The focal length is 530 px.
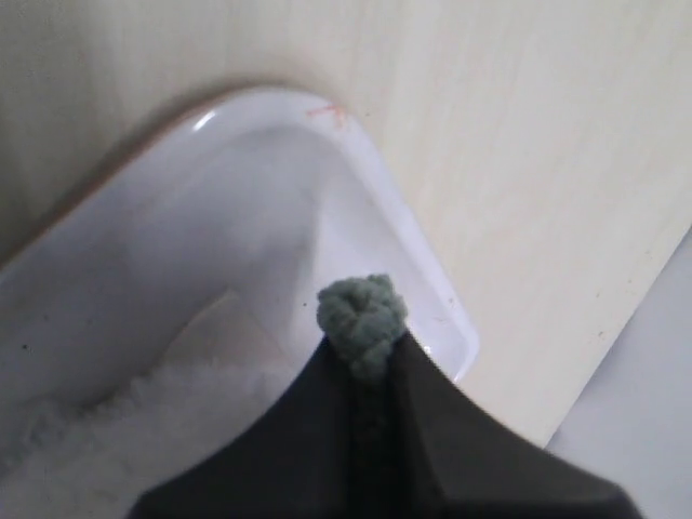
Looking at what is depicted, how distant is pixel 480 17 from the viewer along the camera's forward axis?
13.1cm

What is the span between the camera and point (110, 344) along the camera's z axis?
122 millimetres

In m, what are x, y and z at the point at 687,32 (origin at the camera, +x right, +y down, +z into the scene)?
(0.125, -0.075, 0.196)

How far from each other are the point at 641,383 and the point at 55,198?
46.3 centimetres

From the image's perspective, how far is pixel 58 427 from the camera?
0.376 feet

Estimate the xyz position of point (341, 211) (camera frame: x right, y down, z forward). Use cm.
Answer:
(-0.1, -0.7, 14.1)

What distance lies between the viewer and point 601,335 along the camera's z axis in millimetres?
400

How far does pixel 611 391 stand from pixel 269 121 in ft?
1.502

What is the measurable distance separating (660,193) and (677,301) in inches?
5.75

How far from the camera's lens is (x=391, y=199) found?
14.7cm

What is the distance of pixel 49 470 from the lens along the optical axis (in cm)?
10.5

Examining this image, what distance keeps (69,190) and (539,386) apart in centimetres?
36.4

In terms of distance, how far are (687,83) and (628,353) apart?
0.279 metres

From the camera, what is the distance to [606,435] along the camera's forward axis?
48.0cm

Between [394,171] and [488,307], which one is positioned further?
[488,307]

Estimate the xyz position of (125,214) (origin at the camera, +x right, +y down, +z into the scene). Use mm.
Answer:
(-42, -5, 104)

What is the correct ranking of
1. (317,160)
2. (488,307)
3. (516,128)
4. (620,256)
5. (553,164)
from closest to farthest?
(317,160)
(516,128)
(553,164)
(488,307)
(620,256)

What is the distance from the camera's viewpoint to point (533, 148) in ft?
0.599

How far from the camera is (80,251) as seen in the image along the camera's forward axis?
0.102 meters

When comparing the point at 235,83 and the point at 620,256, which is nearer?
the point at 235,83

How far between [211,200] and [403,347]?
5.1 centimetres

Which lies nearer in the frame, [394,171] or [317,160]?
[317,160]

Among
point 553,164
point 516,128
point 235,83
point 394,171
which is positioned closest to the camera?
point 235,83
